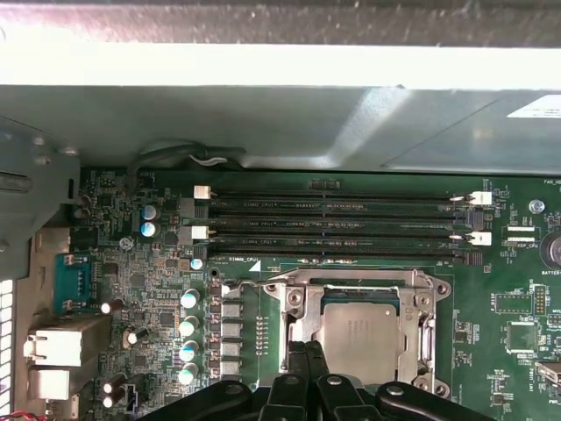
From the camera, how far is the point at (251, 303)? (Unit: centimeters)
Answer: 19.2
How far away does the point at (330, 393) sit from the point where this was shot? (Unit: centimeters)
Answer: 9.5
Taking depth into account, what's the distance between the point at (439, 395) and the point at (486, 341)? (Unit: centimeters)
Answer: 3.9
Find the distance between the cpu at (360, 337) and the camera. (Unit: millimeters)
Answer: 183
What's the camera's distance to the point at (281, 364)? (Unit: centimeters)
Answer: 18.7
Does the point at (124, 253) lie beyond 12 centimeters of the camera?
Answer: Yes
